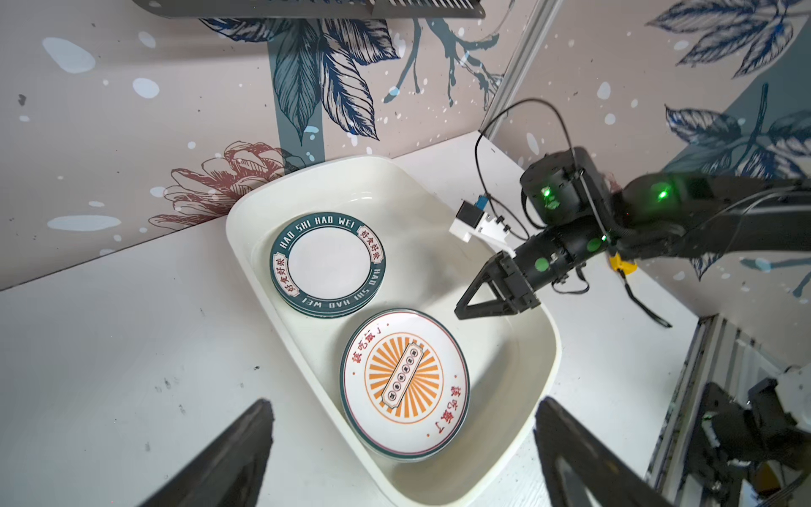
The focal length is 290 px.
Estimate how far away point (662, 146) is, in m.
0.62
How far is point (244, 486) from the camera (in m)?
0.08
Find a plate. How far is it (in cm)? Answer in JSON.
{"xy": [327, 257], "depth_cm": 47.5}
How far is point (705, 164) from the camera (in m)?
0.58
